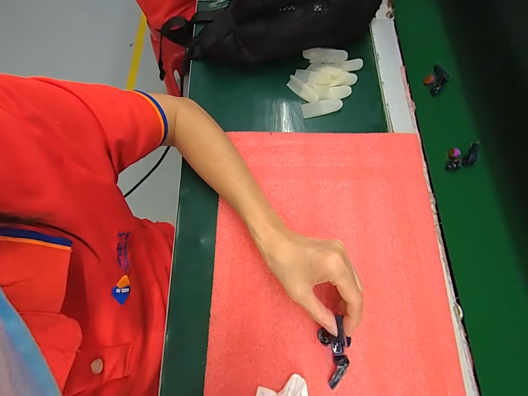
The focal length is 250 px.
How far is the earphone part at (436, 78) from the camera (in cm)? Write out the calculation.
Edge pixels: (447, 72), (430, 94)
Actual span ≈ 4.1 cm
Apparent span = sqrt((447 - 430)^2 + (94 - 72)^2) = 28 px
Depth = focal length * actual span / apparent span = 250 * 4.1 / 28 = 36.6 cm
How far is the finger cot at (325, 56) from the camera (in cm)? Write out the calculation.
Edge pixels: (302, 55), (347, 55)
Actual span ≈ 7.2 cm
Apparent span = 347 - 302 = 45 px
Depth = focal length * actual span / apparent span = 250 * 7.2 / 45 = 40.0 cm
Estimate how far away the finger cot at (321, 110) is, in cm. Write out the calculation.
Edge pixels: (301, 112), (342, 103)
Actual span ≈ 6.1 cm
Apparent span = sqrt((342 - 301)^2 + (112 - 103)^2) = 42 px
Depth = focal length * actual span / apparent span = 250 * 6.1 / 42 = 36.3 cm
